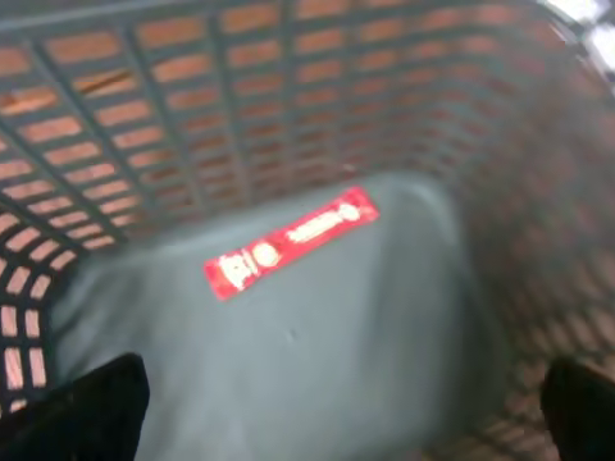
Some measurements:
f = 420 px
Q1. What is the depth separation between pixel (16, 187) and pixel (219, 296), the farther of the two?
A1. 0.094 m behind.

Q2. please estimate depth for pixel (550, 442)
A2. The depth is 0.256 m.

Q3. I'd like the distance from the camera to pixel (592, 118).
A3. 0.226 m, roughly.

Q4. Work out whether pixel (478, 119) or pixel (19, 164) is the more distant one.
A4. Farther: pixel (478, 119)

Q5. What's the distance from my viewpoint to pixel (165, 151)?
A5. 0.282 m from the camera.

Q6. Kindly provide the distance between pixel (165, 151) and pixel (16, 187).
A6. They're about 0.088 m apart.

